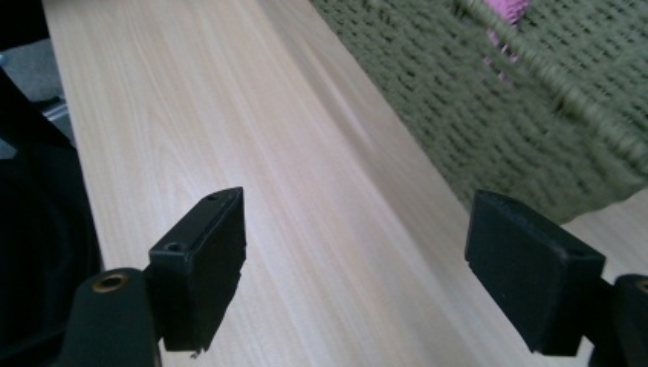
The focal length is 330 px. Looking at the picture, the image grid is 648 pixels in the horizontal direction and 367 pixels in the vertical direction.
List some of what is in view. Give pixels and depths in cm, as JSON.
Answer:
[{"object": "basket wall", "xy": [518, 115], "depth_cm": 13.2}]

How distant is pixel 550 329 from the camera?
0.068 meters

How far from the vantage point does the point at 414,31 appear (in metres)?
0.175

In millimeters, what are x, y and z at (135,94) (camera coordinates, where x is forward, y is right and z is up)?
(299, -171, 81)

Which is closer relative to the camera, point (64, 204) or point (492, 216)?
point (492, 216)

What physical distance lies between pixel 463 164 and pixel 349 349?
0.128m

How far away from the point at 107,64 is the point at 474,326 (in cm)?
37.8

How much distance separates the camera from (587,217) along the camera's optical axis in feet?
0.675

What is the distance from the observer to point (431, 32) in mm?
162

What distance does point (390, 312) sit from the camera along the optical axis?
0.663 feet

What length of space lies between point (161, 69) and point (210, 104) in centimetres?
7.1

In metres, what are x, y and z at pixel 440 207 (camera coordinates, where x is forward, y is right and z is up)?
(0.220, 0.078, -0.016)

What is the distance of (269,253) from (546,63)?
18.3 centimetres

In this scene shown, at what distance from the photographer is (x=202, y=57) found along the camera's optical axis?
304 mm

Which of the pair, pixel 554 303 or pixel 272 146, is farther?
pixel 272 146

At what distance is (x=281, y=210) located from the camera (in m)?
0.237

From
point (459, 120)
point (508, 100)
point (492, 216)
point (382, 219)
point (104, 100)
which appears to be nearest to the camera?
point (492, 216)

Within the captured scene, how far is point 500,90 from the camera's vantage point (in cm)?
13.6
